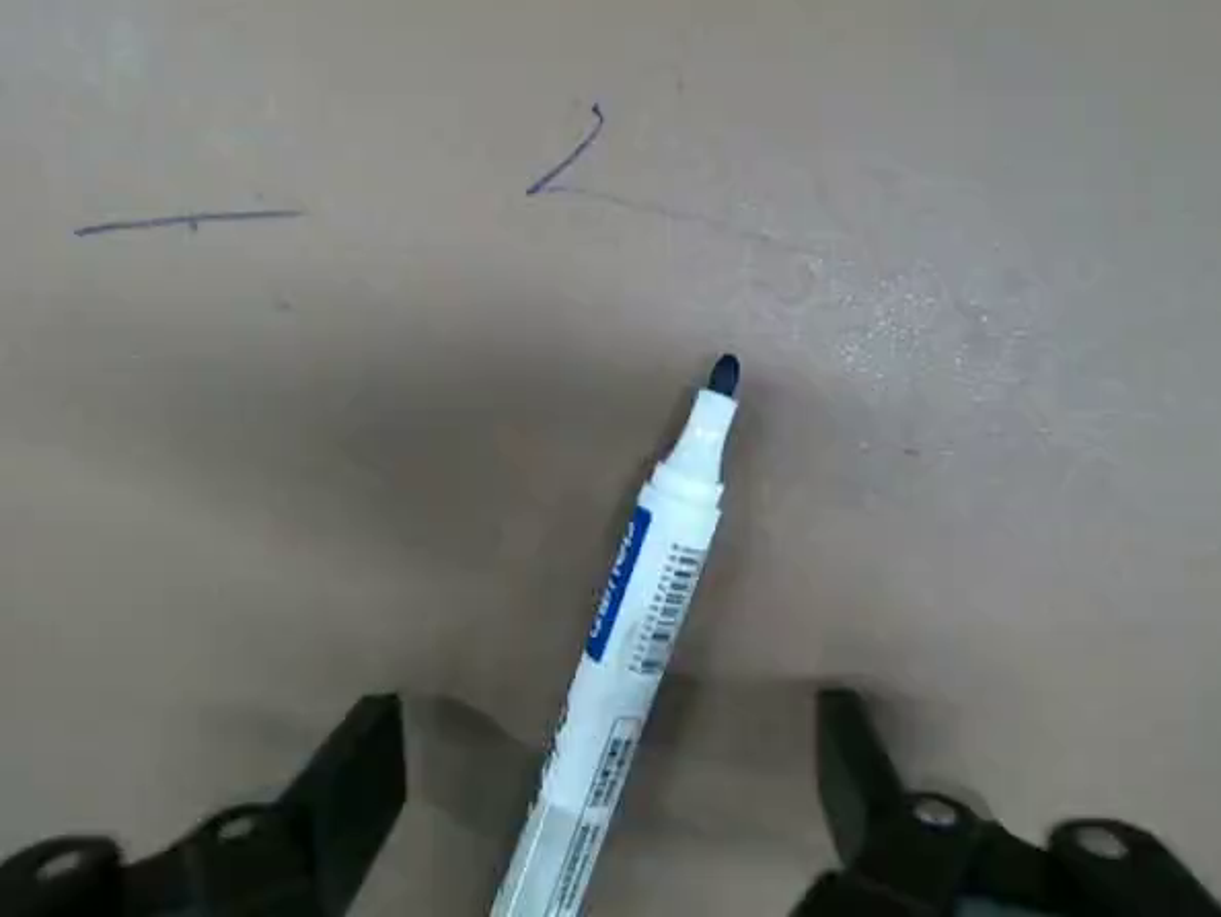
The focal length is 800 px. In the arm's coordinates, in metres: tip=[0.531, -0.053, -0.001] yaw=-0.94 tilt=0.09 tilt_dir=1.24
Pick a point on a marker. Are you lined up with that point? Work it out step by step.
Marker: at (638, 619)
Where the gripper would land: (616, 705)
Offset right in the image ≈ 0.006 m
Offset up in the image ≈ 0.022 m
Image right, in the arm's axes = (cos(yaw), sin(yaw)) = (cos(-0.94), sin(-0.94)) = (0.590, -0.808)
Image up, in the arm's axes = (-sin(yaw), cos(yaw)) = (0.808, 0.590)
Move = offset right * image right + offset up * image up = 0.006 * (0.590, -0.808) + 0.022 * (0.808, 0.590) = (0.021, 0.008) m
Target = tip + move = (0.531, -0.053) + (0.021, 0.008) = (0.552, -0.045) m
Distance to move = sqrt(0.021^2 + 0.008^2) = 0.022 m
Lined up (within 0.02 m)? 0.022 >= 0.02, so no
